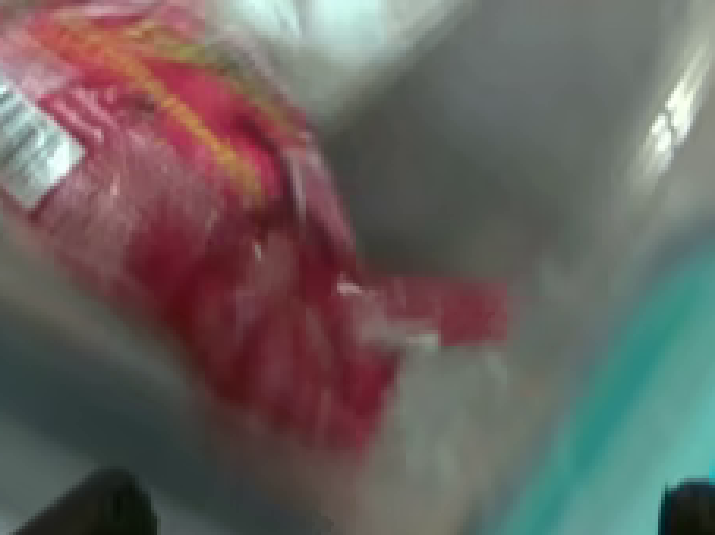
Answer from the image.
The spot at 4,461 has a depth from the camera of 11.8 in.
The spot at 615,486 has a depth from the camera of 10.5 in.
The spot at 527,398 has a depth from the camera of 10.4 in.
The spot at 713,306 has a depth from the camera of 9.9 in.
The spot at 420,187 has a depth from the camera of 10.3 in.
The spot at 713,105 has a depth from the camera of 9.7 in.
